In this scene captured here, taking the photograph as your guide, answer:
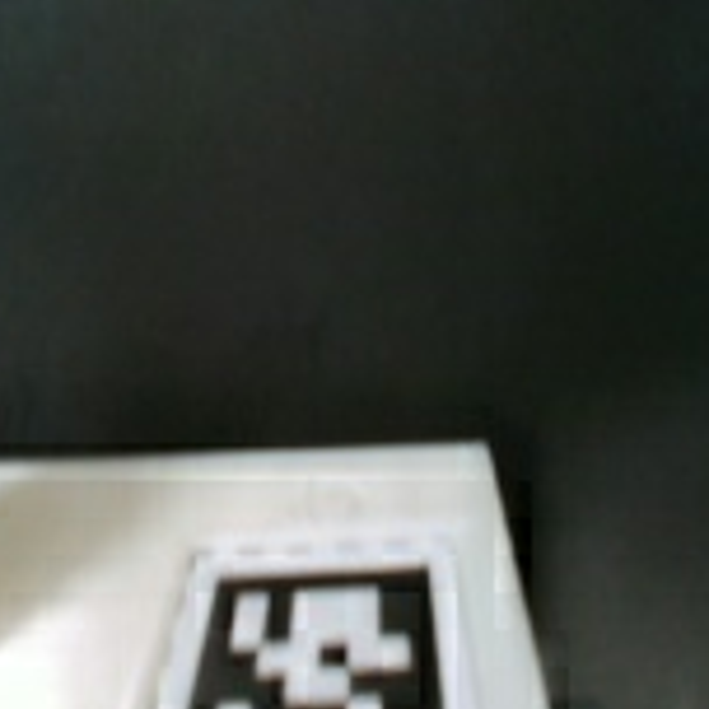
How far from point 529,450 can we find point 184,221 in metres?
0.04

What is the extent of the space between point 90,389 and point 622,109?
6.7cm

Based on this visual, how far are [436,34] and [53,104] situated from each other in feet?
0.15

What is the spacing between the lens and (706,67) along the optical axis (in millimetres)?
84

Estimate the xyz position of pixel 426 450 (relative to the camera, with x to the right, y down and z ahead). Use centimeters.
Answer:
(0.9, 0.7, 9.2)

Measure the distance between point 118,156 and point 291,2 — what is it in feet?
0.08

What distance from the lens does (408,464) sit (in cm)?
9.0

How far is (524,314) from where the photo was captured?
8.9cm

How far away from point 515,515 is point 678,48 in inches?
1.45

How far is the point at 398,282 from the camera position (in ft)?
0.29

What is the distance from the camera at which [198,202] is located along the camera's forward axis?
90 millimetres

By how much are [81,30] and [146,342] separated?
2.2 centimetres

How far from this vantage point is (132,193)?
0.09 metres

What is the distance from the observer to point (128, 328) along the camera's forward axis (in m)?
0.09

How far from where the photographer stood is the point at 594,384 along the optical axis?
0.295 feet

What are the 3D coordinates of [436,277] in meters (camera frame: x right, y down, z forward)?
(0.010, -0.005, 0.089)

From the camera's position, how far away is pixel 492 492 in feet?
0.29

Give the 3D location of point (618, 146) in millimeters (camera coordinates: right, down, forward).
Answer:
(31, -14, 86)
